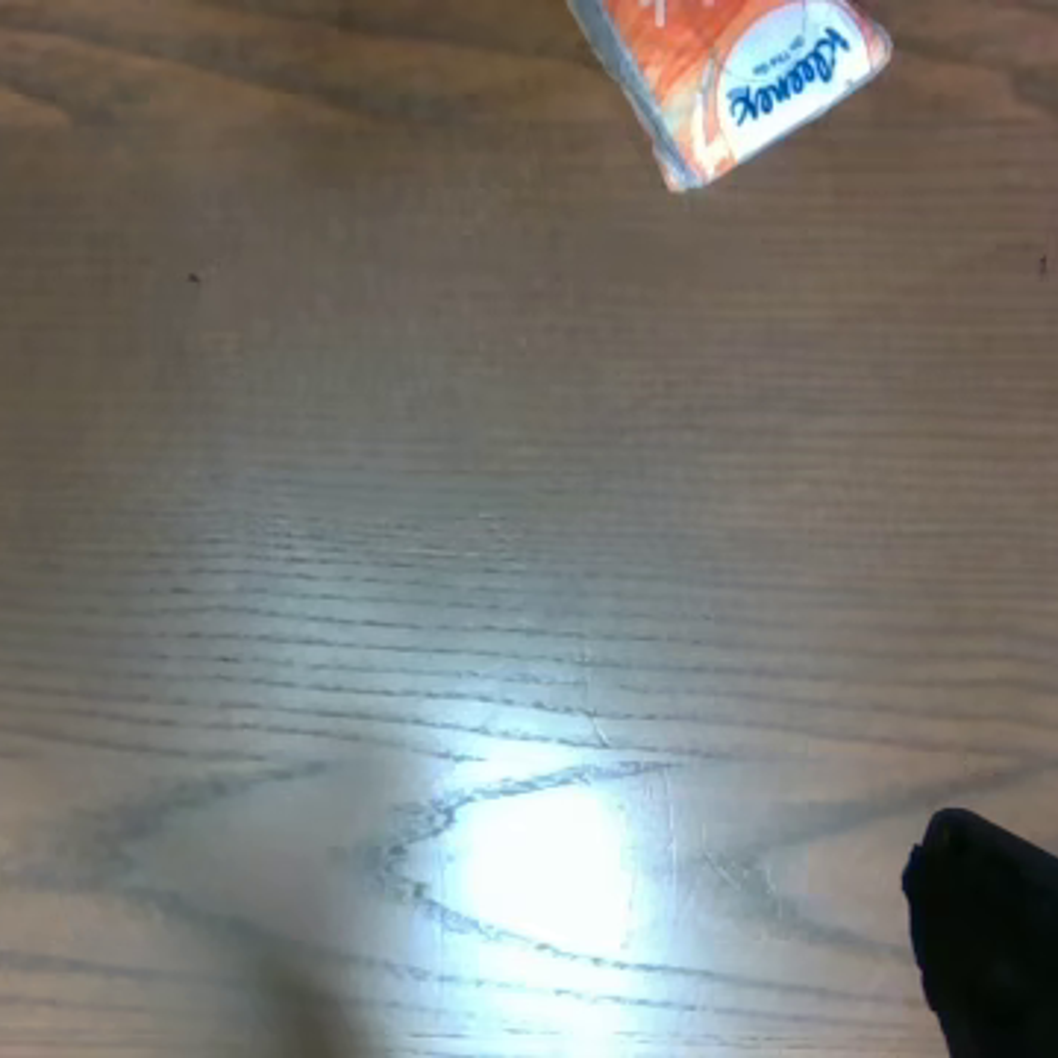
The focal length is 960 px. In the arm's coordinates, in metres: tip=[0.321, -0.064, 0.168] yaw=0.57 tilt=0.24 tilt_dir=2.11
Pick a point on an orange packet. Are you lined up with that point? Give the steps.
Orange packet: at (727, 72)
Spot straight below the gripper: (432, 514)
Error right in the picture ≈ 0.064 m
Error up in the picture ≈ 0.107 m
Picture right, in the arm's axes = (cos(yaw), sin(yaw)) = (cos(0.57), sin(0.57)) = (0.842, 0.540)
Picture up, in the arm's axes = (-sin(yaw), cos(yaw)) = (-0.540, 0.842)
Move = error right × picture right + error up × picture up = 0.064 × (0.842, 0.540) + 0.107 × (-0.540, 0.842) = (-0.004, 0.125) m
Goal = tip + move = (0.321, -0.064) + (-0.004, 0.125) = (0.317, 0.061) m
Distance to move = √((-0.004)² + 0.125²) = 0.125 m
Lined up (within 0.02 m)? 0.125 ≥ 0.02, so no
